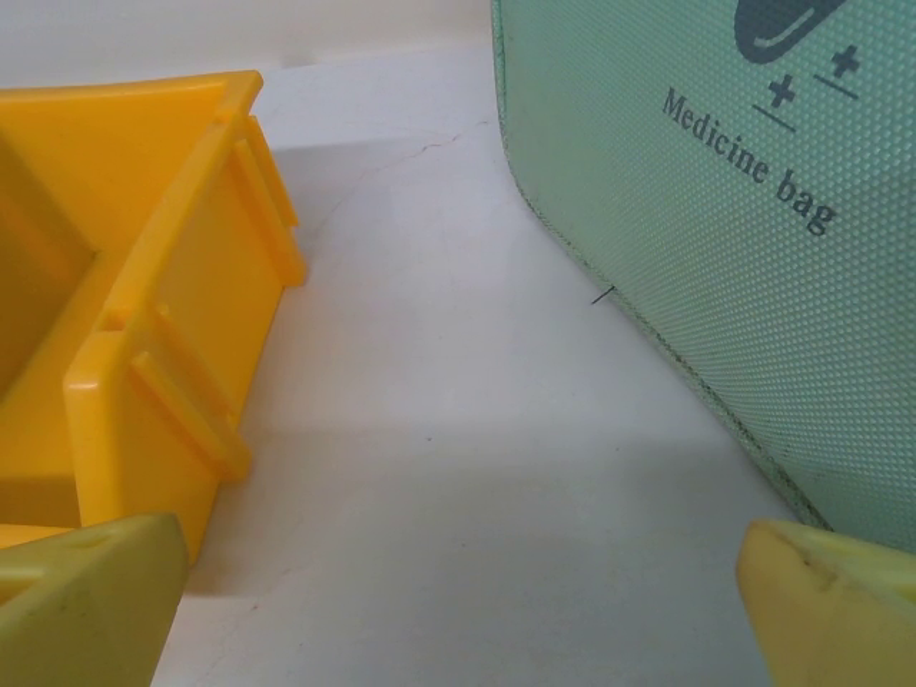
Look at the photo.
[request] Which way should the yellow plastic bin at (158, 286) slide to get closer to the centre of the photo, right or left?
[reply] right
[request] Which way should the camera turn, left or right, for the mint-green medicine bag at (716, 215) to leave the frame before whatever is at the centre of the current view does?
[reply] left
